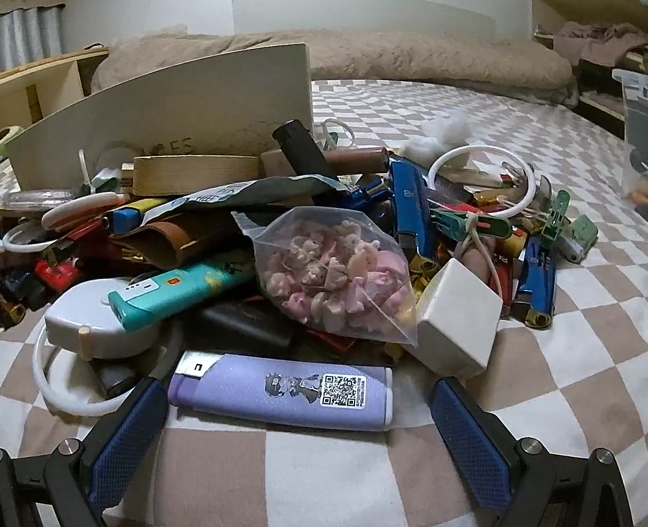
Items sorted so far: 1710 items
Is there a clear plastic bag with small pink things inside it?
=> Yes, a clear bag full of small pink figures sits in the middle of the pile.
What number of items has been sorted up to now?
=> So far, 1710 items have been sorted.
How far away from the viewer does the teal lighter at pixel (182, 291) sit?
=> 10.7 cm
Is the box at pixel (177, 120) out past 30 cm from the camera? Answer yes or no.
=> no
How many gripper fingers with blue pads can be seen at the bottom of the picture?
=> Two gripper fingers
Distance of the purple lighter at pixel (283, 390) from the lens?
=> 9.3 cm
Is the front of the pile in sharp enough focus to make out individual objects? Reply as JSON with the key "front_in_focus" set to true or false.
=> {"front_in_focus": true}
